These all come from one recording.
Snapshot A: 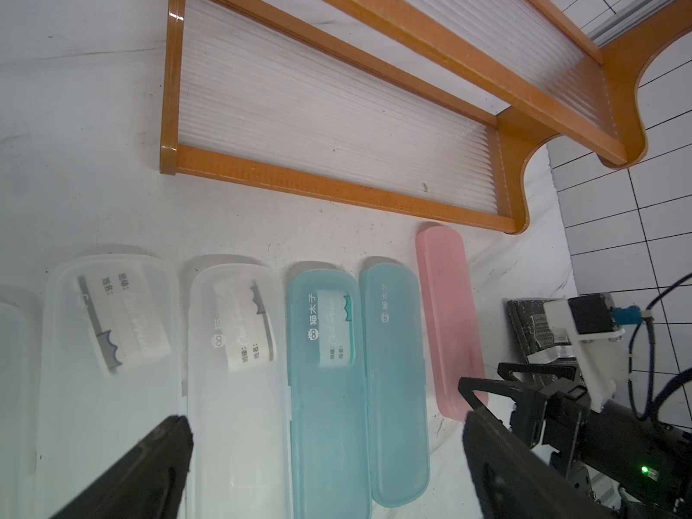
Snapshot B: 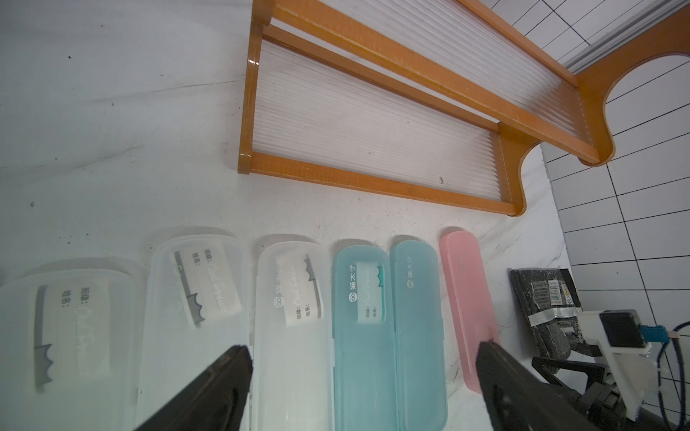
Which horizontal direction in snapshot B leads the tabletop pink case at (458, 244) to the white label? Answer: left
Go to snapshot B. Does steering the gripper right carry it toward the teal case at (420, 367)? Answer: yes
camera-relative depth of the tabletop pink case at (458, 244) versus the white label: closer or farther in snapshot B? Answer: farther
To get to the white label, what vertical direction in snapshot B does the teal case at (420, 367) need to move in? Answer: up
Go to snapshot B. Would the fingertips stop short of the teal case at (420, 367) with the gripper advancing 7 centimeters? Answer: yes
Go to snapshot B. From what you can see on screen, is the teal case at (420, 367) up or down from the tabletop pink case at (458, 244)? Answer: down
